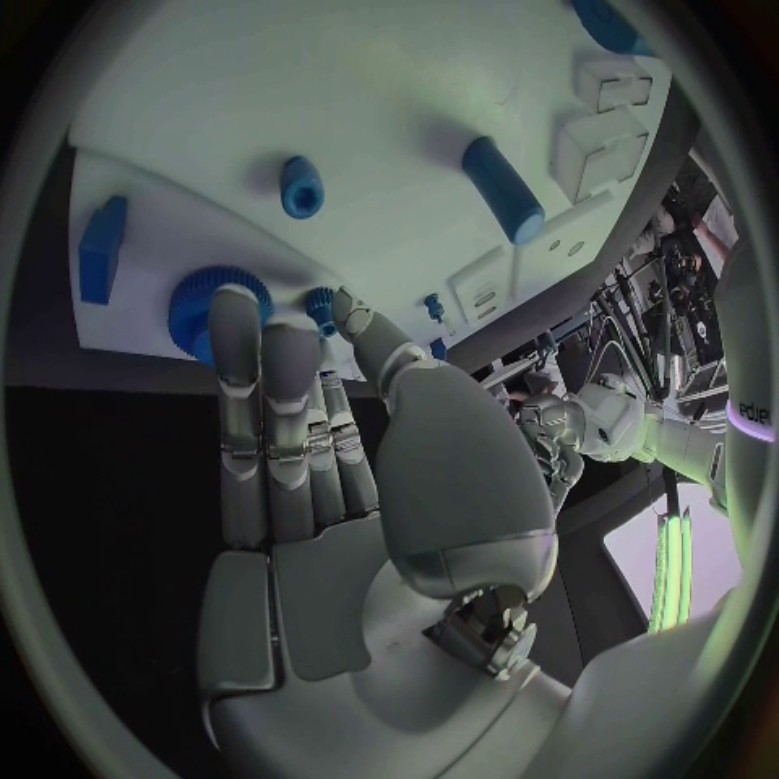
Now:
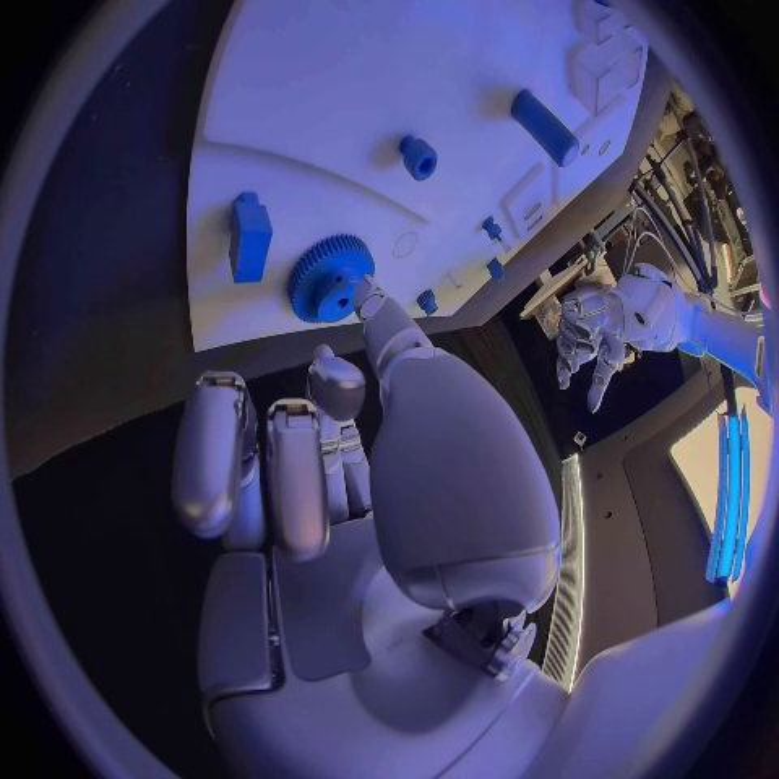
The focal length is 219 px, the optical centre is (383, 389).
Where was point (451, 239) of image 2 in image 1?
[382, 307]
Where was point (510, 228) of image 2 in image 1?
[458, 311]
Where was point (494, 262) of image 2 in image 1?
[437, 342]
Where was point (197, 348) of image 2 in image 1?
[82, 343]
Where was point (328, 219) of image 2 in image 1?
[211, 246]
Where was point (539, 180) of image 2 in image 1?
[496, 267]
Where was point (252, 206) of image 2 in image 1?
[108, 215]
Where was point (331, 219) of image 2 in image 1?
[215, 247]
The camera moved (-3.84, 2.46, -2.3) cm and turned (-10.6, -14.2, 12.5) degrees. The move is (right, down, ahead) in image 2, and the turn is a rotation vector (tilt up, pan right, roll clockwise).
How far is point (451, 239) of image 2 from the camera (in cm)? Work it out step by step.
Match in image 1: (382, 307)
Lens distortion: too large to triangulate
Depth ≈ 18.1 cm
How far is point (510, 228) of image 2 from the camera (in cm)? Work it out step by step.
Match in image 1: (458, 311)
Lens distortion: too large to triangulate
Depth ≈ 21.0 cm
